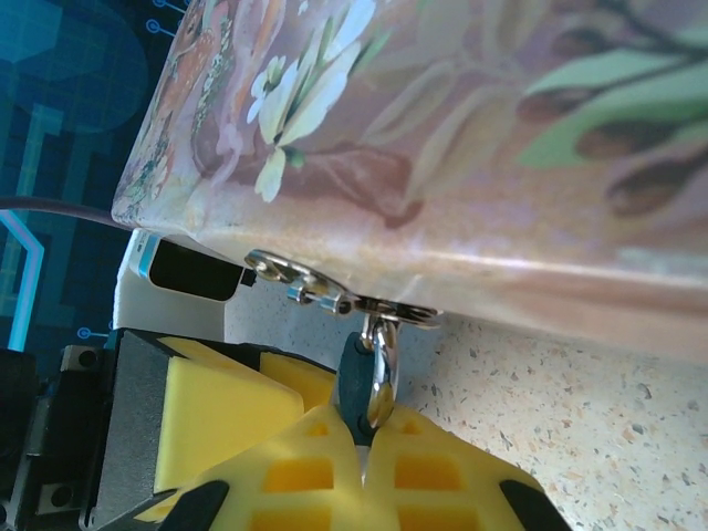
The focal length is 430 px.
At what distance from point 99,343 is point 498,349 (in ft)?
2.257

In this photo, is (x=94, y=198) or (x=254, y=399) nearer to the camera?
(x=254, y=399)

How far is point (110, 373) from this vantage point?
0.153 metres

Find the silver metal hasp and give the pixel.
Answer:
(321, 290)

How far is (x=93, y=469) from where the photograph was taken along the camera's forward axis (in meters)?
0.143

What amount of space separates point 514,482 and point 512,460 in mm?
99

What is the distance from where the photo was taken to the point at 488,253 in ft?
0.150

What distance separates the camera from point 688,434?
0.358 ft

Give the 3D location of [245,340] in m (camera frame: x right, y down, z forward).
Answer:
(-0.104, 0.066, 0.408)

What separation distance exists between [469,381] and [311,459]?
11.4 cm

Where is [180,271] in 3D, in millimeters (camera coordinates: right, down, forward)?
(-74, 1, 184)

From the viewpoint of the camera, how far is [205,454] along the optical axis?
0.111 m

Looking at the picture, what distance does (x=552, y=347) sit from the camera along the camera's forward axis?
14.5 cm

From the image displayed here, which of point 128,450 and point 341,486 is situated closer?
point 341,486

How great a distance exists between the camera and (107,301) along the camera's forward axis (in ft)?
2.185

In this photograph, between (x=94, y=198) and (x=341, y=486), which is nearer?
(x=341, y=486)

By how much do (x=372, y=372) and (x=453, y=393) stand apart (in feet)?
0.337

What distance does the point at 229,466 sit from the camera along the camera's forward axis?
0.067m
